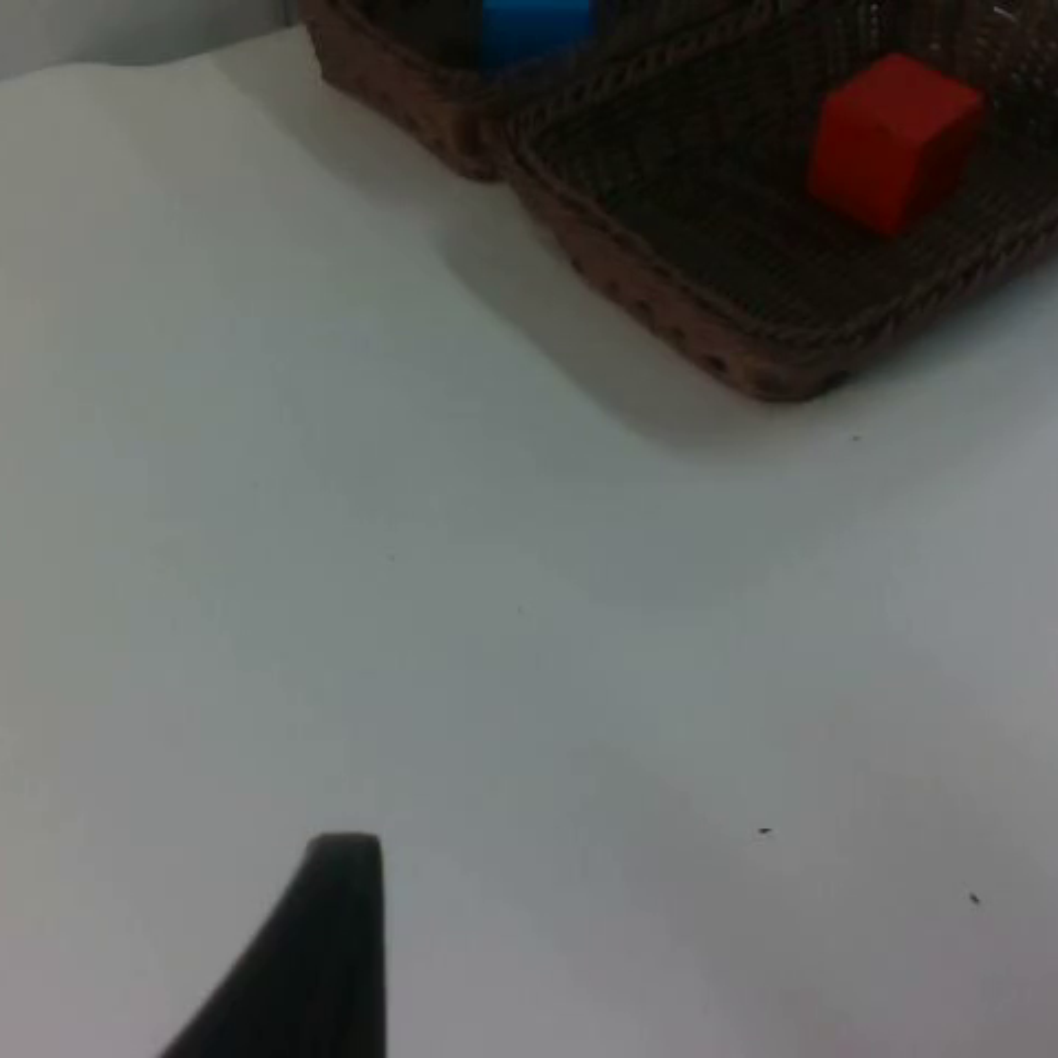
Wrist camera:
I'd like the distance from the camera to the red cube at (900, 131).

559 millimetres

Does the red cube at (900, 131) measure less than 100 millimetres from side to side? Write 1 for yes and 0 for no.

1

